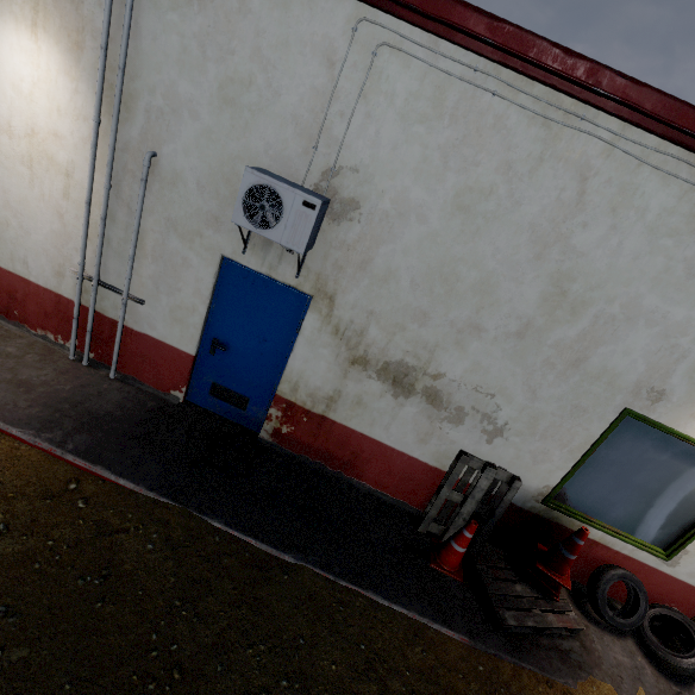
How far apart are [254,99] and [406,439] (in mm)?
4084

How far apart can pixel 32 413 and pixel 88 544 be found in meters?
1.75

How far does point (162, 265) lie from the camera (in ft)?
14.7

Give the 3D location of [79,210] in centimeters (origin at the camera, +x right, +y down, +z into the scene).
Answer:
(-310, -160, 438)

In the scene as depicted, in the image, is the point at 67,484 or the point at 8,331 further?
the point at 8,331

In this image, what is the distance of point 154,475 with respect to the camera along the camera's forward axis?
13.6 ft

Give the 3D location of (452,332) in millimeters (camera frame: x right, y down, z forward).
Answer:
(1156, -168, 4161)

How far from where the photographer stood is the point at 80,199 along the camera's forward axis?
4.33 metres

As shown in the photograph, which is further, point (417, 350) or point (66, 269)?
point (66, 269)

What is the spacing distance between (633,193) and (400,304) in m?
2.31

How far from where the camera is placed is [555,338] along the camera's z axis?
3.99m

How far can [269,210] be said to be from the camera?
3.64 meters

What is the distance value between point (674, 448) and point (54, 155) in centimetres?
764

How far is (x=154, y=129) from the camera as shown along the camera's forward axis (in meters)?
3.88

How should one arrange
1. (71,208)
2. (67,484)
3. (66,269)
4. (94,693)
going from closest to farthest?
(94,693)
(67,484)
(71,208)
(66,269)

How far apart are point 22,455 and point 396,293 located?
4167mm

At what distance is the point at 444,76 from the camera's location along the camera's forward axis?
10.7 feet

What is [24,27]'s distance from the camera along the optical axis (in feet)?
12.2

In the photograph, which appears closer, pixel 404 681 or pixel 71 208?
pixel 404 681

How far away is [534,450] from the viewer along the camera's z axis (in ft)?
14.9

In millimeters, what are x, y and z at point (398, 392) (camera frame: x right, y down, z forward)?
(609, 529, 4570)

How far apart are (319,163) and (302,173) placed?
0.19 meters

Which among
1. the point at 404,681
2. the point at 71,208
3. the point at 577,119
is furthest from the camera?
the point at 71,208
